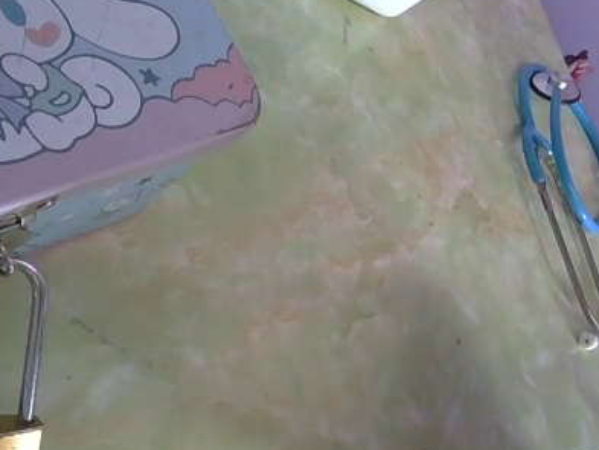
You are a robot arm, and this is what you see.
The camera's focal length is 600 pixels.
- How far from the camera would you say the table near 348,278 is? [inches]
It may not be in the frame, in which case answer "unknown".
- The camera is 11.8 in from the table near 348,278.
